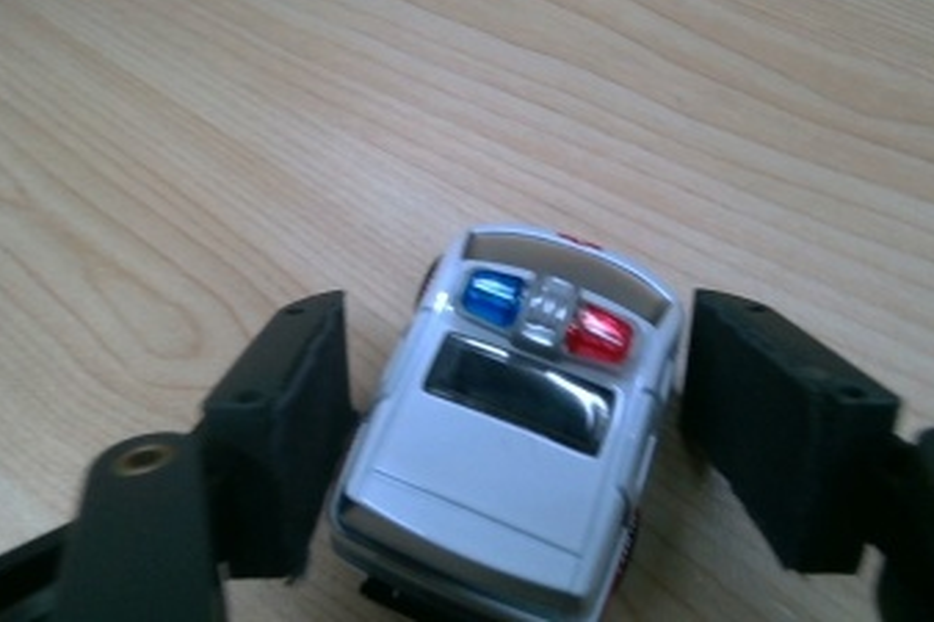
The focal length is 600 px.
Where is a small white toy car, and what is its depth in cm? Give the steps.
Position in the image: (493, 479)
Endpoints: (382, 381), (647, 469)
Apparent span = √((647 − 382)² + (469 − 381)²) = 279 px
True span ≈ 3.5 cm
Distance = focal length × true span / apparent span = 600 × 3.5 / 279 = 7.5 cm
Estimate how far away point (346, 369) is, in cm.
8.9
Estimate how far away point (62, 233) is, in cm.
12.3
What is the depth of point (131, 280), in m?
0.118
